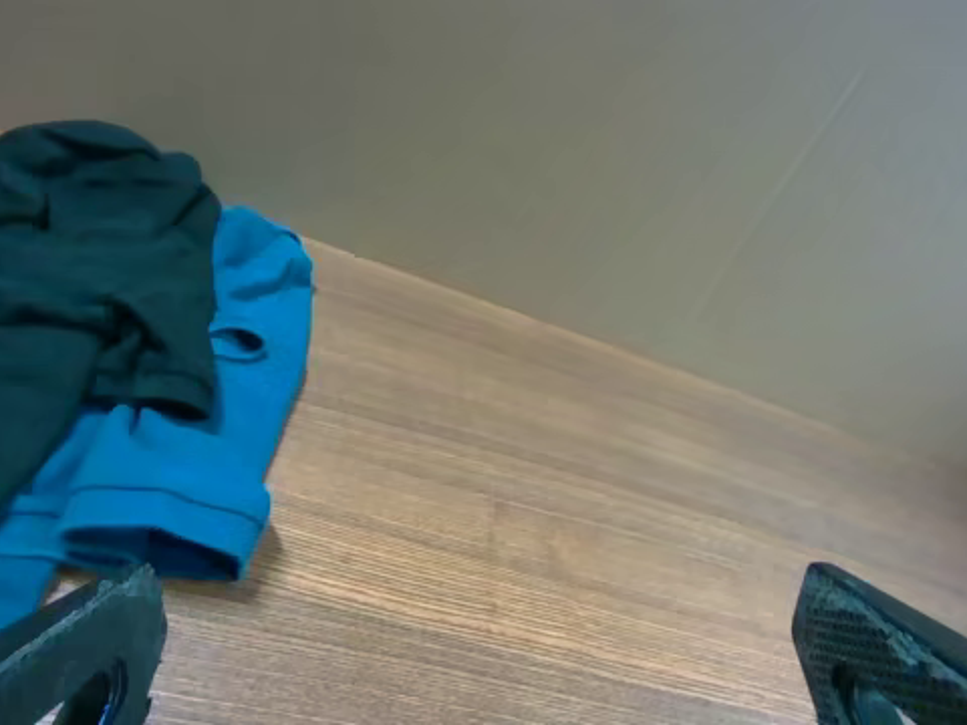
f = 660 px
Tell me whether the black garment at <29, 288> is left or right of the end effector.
My answer: left.

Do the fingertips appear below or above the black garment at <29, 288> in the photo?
The fingertips appear below the black garment at <29, 288> in the photo.

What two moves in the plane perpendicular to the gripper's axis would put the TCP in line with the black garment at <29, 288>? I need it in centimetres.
In the gripper frame, pointing the fingers straight at the black garment at <29, 288> calls for a shift of 22.7 cm left and 3.7 cm down.

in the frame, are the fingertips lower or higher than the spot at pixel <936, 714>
In the frame, the fingertips appear higher than the spot at pixel <936, 714>.

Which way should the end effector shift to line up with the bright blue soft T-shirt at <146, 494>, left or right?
Looks like left.

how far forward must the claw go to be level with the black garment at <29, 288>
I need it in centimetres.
23.5 cm forward.

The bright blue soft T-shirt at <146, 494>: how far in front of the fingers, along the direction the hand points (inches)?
5.7 in forward.

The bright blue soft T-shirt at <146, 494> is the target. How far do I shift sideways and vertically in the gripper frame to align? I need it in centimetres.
Move the gripper 13.8 cm left and 9.2 cm down.

